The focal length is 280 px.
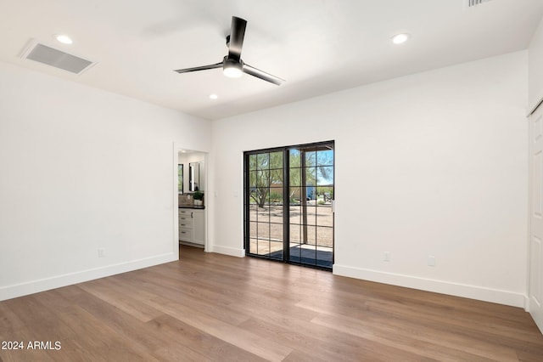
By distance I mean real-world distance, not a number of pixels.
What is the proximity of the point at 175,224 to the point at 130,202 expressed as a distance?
97 cm

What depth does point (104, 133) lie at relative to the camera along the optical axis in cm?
425

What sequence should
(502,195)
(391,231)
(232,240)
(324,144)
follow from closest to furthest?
(502,195) → (391,231) → (324,144) → (232,240)

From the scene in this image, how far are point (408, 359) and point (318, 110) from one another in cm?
353

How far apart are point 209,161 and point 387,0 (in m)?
4.50

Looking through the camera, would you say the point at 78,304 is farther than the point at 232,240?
No

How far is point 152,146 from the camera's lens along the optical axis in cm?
488

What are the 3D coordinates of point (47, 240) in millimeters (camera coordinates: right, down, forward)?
(-2942, 776, 3635)

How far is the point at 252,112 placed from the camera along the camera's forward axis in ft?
17.8

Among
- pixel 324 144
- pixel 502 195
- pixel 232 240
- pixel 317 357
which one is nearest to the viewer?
pixel 317 357

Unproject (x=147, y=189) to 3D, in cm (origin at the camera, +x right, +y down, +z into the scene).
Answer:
(-216, 14, 480)

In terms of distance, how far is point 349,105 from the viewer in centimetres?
424

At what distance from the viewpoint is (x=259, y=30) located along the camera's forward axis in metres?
2.64

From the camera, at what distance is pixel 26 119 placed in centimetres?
350

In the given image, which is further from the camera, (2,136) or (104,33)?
(2,136)

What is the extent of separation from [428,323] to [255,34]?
10.8 ft

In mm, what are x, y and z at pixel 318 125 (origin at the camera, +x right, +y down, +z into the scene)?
(778, -918, 4562)

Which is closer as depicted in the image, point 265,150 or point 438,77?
point 438,77

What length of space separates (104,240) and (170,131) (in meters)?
2.18

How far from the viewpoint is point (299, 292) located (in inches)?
138

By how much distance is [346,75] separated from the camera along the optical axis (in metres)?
3.70

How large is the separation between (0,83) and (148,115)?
187 centimetres

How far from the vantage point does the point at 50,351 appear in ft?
7.37
